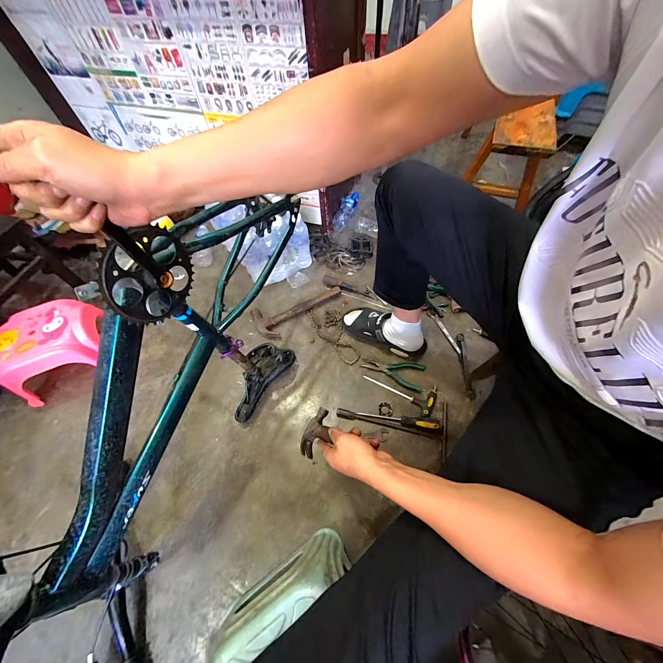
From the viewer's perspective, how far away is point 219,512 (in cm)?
68.5

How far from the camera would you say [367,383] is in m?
0.83

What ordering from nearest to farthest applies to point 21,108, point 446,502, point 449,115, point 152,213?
point 449,115 → point 152,213 → point 446,502 → point 21,108

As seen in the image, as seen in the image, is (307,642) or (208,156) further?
(307,642)

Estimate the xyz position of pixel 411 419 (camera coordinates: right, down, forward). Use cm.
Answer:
(21.5, 23.9, 76.2)

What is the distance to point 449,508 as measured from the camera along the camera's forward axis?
0.35 metres

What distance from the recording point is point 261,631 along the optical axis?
0.42 metres

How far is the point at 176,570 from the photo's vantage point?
627mm

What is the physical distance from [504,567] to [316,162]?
462mm

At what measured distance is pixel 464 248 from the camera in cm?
54.0

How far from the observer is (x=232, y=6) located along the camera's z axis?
703mm

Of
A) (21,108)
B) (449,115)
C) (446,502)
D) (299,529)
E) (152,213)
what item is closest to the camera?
(449,115)

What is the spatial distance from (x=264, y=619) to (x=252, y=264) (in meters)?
0.87

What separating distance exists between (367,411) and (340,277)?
50.8cm

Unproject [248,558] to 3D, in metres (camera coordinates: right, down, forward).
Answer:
(-0.188, 0.515, 0.638)

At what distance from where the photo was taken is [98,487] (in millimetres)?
434

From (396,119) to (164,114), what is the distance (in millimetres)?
1144

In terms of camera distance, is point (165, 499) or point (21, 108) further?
point (21, 108)

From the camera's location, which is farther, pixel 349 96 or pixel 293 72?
pixel 293 72

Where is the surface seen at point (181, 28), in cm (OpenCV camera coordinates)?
(-41.3, -83.5, 77.6)

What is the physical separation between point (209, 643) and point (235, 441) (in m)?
0.39

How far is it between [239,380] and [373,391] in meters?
0.41

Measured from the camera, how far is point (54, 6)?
32.40 inches
